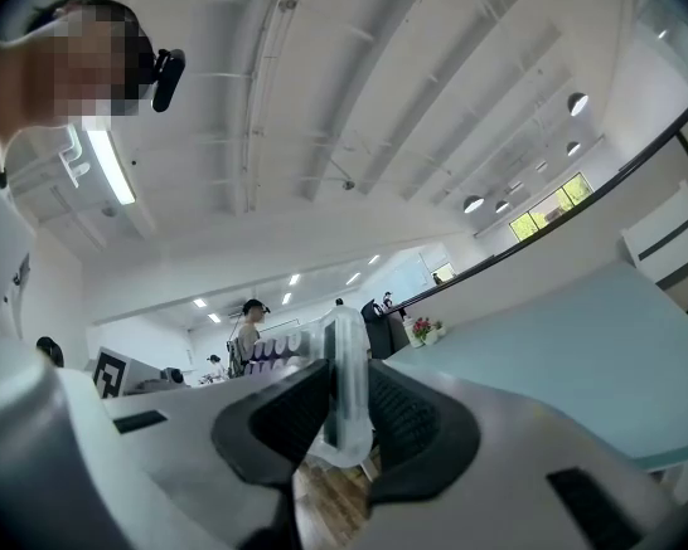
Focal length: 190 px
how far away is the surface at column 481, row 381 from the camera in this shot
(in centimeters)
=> Approximately 40.6 centimeters.
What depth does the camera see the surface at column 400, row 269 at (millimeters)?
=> Approximately 5603 millimeters.
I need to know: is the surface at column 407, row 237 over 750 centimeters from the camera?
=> No.
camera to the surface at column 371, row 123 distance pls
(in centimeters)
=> Approximately 251.1 centimeters.
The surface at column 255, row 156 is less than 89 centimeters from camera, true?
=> No.
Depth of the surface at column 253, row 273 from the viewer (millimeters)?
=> Approximately 2626 millimeters.
